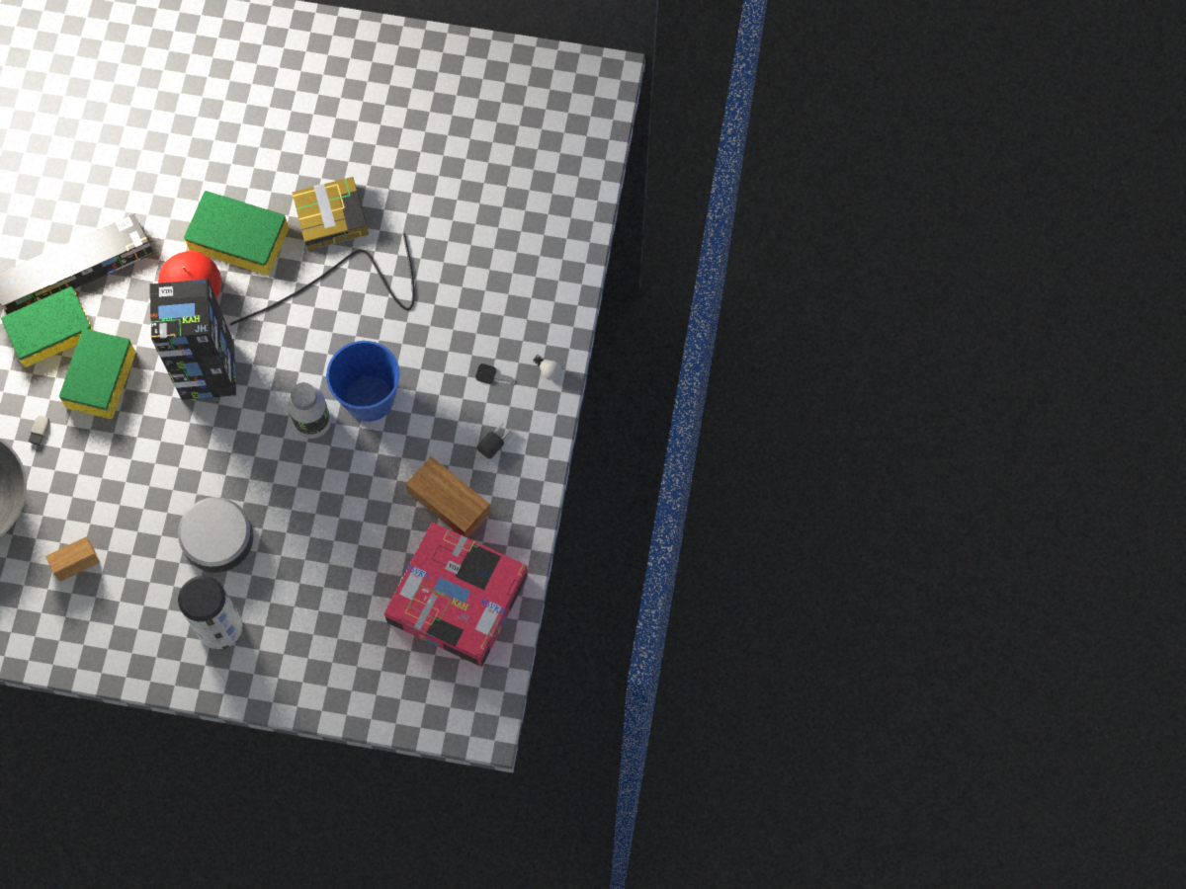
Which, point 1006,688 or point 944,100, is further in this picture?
point 944,100

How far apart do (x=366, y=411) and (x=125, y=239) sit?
1.271ft

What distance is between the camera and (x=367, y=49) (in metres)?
2.774

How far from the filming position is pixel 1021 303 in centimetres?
350.7

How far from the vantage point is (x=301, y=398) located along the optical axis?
2.516 meters

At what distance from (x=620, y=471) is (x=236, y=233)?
0.950 metres

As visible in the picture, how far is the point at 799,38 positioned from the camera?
3.671 m

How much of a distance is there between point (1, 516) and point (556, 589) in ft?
3.374

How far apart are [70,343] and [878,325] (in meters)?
1.405

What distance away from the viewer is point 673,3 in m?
3.692

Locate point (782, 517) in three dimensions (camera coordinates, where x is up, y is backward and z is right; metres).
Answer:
(-0.114, -3.383, 0.298)

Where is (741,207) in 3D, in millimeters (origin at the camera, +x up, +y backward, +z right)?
(392, -3563, 246)

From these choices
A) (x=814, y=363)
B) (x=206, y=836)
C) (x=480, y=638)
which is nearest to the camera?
(x=480, y=638)

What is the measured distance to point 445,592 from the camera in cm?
248.5

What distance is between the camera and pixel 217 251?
2.646 m

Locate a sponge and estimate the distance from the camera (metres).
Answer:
[236,232], 2.646 metres

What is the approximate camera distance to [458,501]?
8.312ft

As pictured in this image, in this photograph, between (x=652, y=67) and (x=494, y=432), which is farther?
(x=652, y=67)
